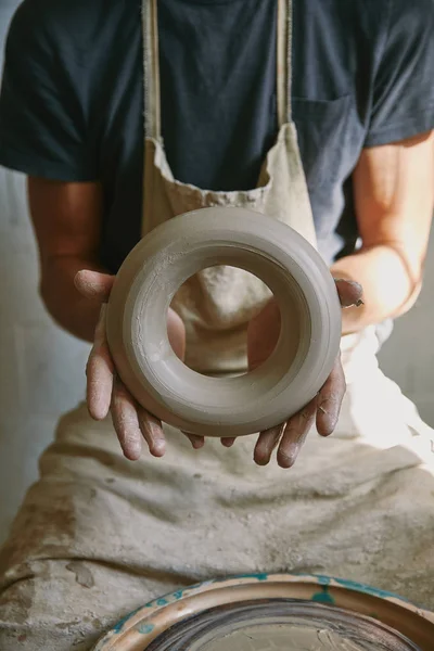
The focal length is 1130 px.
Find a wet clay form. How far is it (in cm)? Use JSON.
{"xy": [257, 385], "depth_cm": 100.5}
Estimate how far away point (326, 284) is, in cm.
97.2
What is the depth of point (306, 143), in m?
1.26
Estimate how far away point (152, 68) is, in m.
1.27
